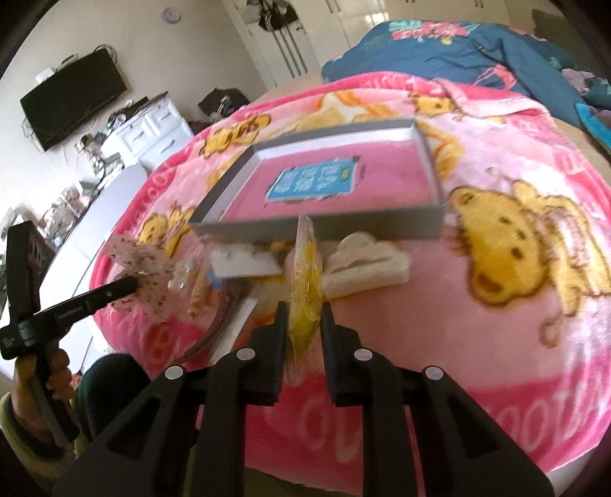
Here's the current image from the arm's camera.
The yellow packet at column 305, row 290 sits 0.123 m from the camera.
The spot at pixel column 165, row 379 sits 0.056 m from the camera.
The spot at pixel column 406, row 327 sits 0.155 m from the camera.
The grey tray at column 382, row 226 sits 0.204 m from the camera.
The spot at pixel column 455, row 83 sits 0.338 m from the camera.
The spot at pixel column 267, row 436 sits 0.141 m from the camera.
